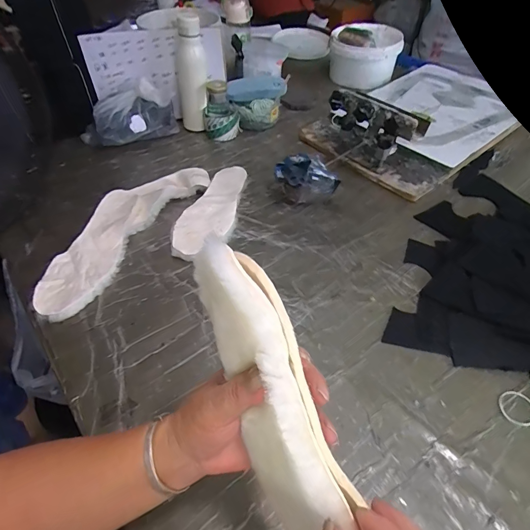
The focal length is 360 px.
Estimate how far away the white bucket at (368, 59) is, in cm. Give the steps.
Opposite edges: (329, 48), (403, 48)
Actual span ~ 22.7 cm
Span in the image = 403 - 329 = 74 px
Depth = focal length * actual span / span in the image = 360 * 22.7 / 74 = 110.4 cm
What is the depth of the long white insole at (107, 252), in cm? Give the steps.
Opposite edges: (193, 167), (44, 317)
Actual span ~ 37.4 cm
Span in the image = sqrt((193 - 44)**2 + (317 - 167)**2) = 211 px
Depth = focal length * actual span / span in the image = 360 * 37.4 / 211 = 63.8 cm
